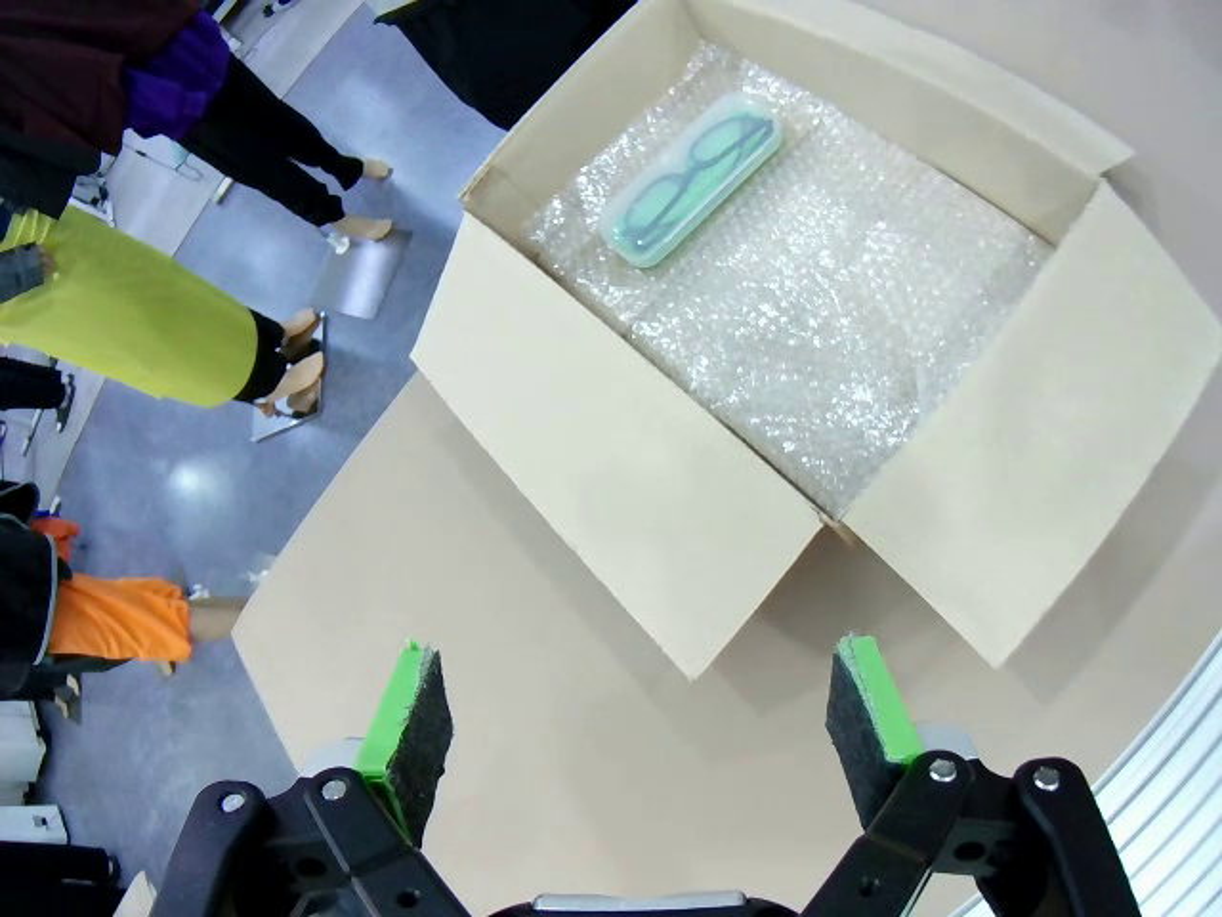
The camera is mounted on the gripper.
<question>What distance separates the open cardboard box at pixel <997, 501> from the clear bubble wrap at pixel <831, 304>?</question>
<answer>Approx. 19.1 cm.</answer>
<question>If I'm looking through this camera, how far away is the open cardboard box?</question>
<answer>Approx. 30.4 cm.</answer>
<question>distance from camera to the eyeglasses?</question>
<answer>Approx. 47.7 cm.</answer>
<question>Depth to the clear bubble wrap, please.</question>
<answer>Approx. 44.1 cm.</answer>
